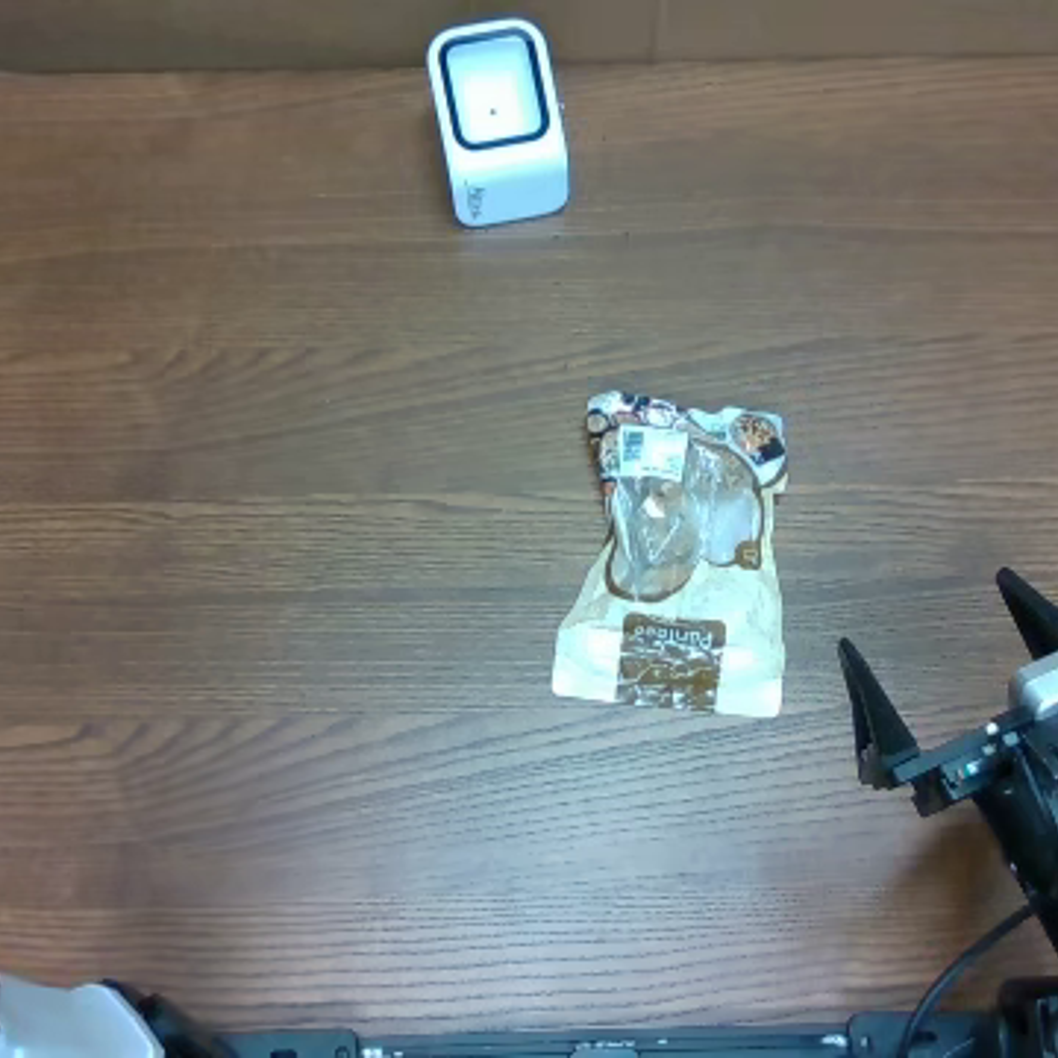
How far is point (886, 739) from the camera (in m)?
0.69
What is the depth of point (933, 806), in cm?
69.6
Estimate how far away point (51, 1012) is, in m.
0.60
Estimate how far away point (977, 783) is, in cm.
67.4
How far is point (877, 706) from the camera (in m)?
0.70
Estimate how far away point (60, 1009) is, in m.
0.62
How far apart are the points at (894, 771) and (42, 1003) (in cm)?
42.1
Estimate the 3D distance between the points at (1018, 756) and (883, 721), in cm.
6.8
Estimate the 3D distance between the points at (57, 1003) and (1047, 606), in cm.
53.5
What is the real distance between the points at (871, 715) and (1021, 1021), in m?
0.18
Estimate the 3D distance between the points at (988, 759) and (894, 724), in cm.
4.9
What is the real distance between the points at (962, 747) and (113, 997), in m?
0.45
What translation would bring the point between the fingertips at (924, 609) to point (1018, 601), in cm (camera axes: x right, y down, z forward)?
5.2, -0.5, 0.0
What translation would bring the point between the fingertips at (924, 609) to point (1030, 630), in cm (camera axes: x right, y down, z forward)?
5.9, 1.1, 0.1
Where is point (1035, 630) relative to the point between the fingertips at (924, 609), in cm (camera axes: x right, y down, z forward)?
6.2, 1.1, 0.1
